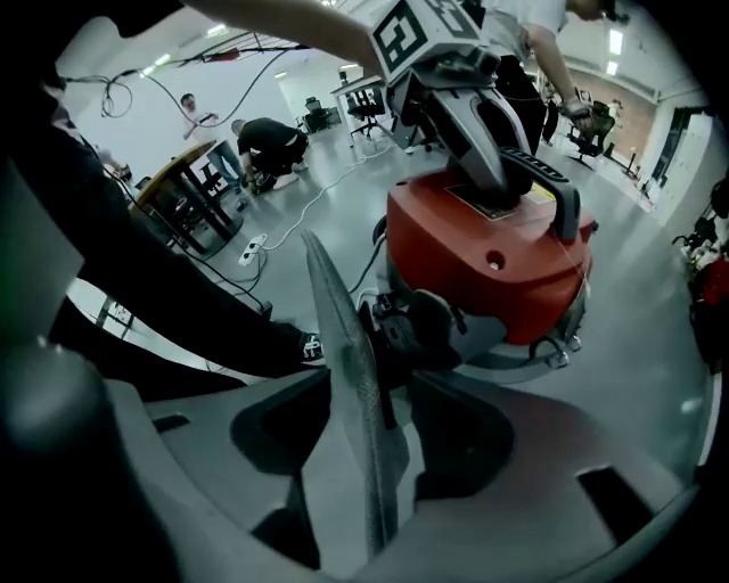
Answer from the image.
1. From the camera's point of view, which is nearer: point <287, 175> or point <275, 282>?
That's point <275, 282>.
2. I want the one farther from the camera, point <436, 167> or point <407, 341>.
Point <436, 167> is more distant.
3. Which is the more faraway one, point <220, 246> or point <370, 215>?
point <220, 246>
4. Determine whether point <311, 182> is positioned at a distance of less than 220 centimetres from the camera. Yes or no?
yes
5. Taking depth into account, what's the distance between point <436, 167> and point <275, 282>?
It's about 134.1 centimetres.
